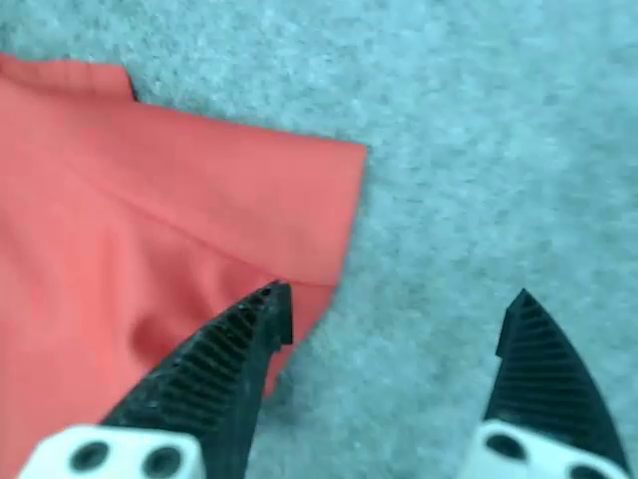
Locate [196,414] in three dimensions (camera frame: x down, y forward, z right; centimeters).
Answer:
(3.3, 8.4, -2.1)

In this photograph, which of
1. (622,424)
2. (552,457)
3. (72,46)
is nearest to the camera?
(552,457)

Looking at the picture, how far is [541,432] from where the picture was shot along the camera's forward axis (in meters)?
0.078

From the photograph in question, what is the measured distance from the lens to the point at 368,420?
0.179 m

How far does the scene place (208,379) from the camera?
9.3 centimetres

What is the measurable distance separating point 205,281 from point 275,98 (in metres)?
0.070

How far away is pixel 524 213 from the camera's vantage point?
0.166m

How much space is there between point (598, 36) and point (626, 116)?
1.17 inches

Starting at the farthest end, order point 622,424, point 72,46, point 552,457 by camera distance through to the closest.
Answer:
point 622,424 > point 72,46 > point 552,457

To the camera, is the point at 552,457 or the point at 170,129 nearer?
the point at 552,457

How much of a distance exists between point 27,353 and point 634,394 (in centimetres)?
24.2

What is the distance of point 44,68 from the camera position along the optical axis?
0.150 m

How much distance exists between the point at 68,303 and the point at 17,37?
9.3 centimetres

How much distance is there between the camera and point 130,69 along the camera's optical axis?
0.153 metres

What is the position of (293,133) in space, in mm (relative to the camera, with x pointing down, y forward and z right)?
(-35, 157, -7)

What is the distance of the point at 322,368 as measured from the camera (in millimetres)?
176

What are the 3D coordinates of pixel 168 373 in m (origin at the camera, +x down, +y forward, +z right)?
(0.029, 0.093, -0.029)

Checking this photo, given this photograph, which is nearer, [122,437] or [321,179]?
[122,437]

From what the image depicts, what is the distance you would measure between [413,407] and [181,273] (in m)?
0.103

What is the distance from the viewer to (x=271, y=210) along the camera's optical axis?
16.2 cm

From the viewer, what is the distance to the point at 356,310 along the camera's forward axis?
170 mm

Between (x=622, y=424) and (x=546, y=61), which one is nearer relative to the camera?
(x=546, y=61)

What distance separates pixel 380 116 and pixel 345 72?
1.9 centimetres
